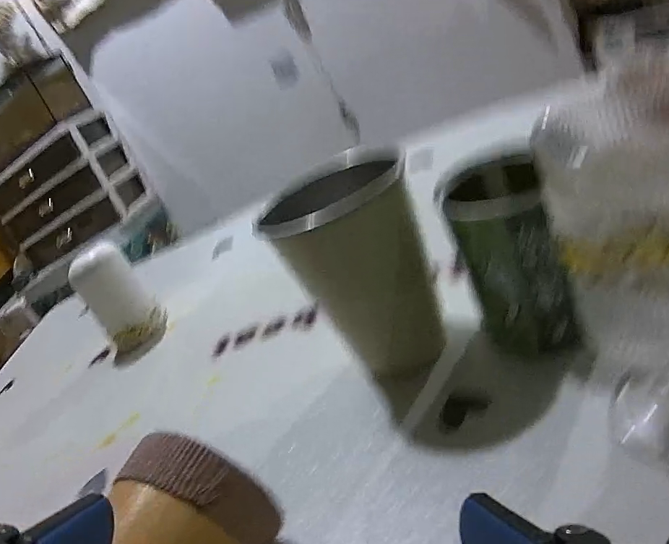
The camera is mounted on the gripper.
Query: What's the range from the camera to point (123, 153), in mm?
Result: I'd estimate 1332 mm.
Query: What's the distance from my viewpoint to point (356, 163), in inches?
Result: I'd estimate 11.6 in.
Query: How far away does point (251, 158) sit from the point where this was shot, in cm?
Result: It's roughly 134.1 cm from the lens.
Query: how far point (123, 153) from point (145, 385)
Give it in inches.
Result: Best guess: 42.2 in.
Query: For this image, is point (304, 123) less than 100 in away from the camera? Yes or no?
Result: yes
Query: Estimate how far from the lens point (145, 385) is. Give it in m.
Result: Around 0.427 m.
